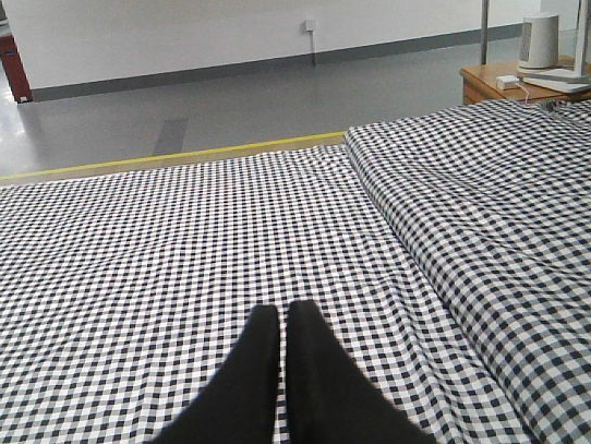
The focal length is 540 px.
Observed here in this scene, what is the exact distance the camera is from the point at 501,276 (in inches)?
29.78

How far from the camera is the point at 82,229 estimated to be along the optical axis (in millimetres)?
1181

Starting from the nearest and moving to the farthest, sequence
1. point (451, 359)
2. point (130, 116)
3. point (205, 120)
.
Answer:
1. point (451, 359)
2. point (205, 120)
3. point (130, 116)

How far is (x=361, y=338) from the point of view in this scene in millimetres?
781

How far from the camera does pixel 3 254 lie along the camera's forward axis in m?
1.116

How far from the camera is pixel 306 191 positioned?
124.3 cm

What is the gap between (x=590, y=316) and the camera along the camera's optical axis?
0.658 metres

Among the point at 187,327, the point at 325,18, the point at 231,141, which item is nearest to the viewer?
the point at 187,327

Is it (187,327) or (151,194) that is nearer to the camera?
(187,327)

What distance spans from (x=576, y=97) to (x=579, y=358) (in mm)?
1269

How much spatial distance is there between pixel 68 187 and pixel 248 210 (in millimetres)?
564

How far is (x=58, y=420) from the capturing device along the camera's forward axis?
70.1 cm

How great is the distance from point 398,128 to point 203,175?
516 millimetres

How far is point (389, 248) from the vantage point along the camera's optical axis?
98.0 cm

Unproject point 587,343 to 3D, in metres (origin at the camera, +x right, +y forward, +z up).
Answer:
(0.325, 0.621, -0.135)

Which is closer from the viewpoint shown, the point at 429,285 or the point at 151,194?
the point at 429,285

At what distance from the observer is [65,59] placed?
173.25 inches

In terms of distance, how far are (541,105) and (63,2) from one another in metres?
3.990

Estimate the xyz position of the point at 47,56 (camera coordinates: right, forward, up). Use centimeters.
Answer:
(-203.3, 437.1, 136.0)

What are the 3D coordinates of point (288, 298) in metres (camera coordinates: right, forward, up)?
(-0.012, 0.885, -0.125)

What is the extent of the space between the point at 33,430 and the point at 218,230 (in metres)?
0.519

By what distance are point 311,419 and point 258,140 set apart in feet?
10.171

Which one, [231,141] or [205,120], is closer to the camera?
[231,141]
